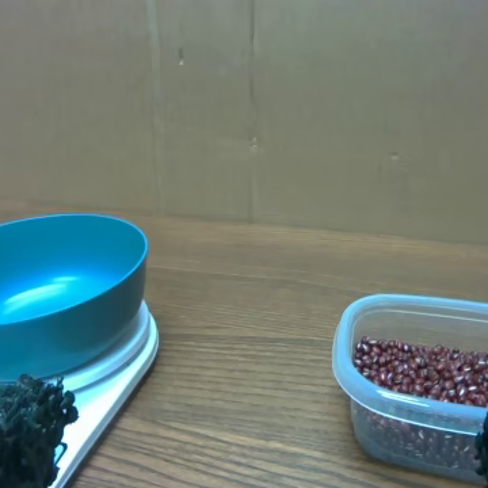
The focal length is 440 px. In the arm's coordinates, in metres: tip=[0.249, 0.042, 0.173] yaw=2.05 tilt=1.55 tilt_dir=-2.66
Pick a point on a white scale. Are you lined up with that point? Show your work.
White scale: pixel (102, 381)
Going straight down, the gripper lands: below the picture
Error right in the picture ≈ -0.125 m
Error up in the picture ≈ 0.170 m
Picture right, in the arm's axes = (cos(yaw), sin(yaw)) = (cos(2.05), sin(2.05)) = (-0.461, 0.887)
Picture up, in the arm's axes = (-sin(yaw), cos(yaw)) = (-0.887, -0.461)
Move = error right × picture right + error up × picture up = -0.125 × (-0.461, 0.887) + 0.170 × (-0.887, -0.461) = (-0.093, -0.189) m
Target = tip + move = (0.249, 0.042) + (-0.093, -0.189) = (0.156, -0.147) m
Length of the move = √((-0.093)² + (-0.189)²) = 0.211 m
Lined up (within 0.02 m)? 0.211 ≥ 0.02, so no
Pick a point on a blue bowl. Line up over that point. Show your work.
Blue bowl: pixel (18, 298)
Going straight down, the gripper lands: below the picture
Error right in the picture ≈ -0.223 m
Error up in the picture ≈ 0.244 m
Picture right, in the arm's axes = (cos(yaw), sin(yaw)) = (cos(2.05), sin(2.05)) = (-0.461, 0.887)
Picture up, in the arm's axes = (-sin(yaw), cos(yaw)) = (-0.887, -0.461)
Move = error right × picture right + error up × picture up = -0.223 × (-0.461, 0.887) + 0.244 × (-0.887, -0.461) = (-0.114, -0.310) m
Target = tip + move = (0.249, 0.042) + (-0.114, -0.310) = (0.135, -0.268) m
Length of the move = √((-0.114)² + (-0.310)²) = 0.330 m
Lined up to begin with (within 0.02 m)? 0.330 ≥ 0.02, so no
